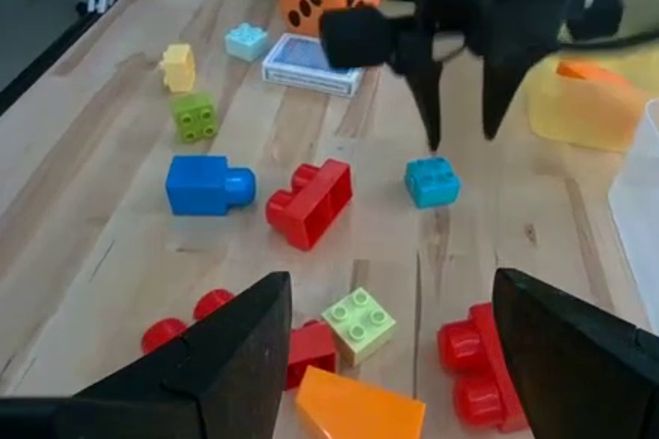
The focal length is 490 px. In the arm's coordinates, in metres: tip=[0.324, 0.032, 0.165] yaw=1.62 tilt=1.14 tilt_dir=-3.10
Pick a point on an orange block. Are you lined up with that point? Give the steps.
Orange block: pixel (363, 426)
Spot straight below the gripper: below the picture
Offset right in the picture ≈ -0.005 m
Offset up in the picture ≈ 0.026 m
Picture right, in the arm's axes = (cos(yaw), sin(yaw)) = (cos(1.62), sin(1.62)) = (-0.049, 0.999)
Picture up, in the arm's axes = (-sin(yaw), cos(yaw)) = (-0.999, -0.049)
Move = offset right × picture right + offset up × picture up = -0.005 × (-0.049, 0.999) + 0.026 × (-0.999, -0.049) = (-0.026, -0.006) m
Target = tip + move = (0.324, 0.032) + (-0.026, -0.006) = (0.298, 0.026) m
Distance to move = √((-0.026)² + (-0.006)²) = 0.027 m
Lined up (within 0.02 m)? 0.027 ≥ 0.02, so no
